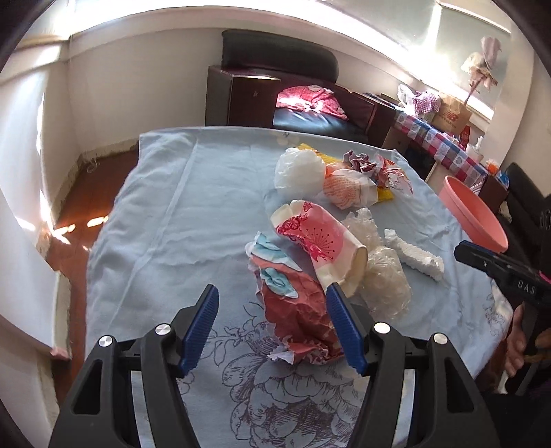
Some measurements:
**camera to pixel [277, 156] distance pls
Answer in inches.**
~12.3 in.

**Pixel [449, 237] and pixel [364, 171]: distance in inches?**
~8.0 in.

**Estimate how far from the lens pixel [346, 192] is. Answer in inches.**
~8.9 in.

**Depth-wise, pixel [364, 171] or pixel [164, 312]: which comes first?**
Pixel [164, 312].

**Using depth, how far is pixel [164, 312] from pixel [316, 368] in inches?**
~4.5 in.

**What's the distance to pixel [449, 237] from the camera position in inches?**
~10.4 in.

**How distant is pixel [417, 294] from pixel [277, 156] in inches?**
~10.6 in.

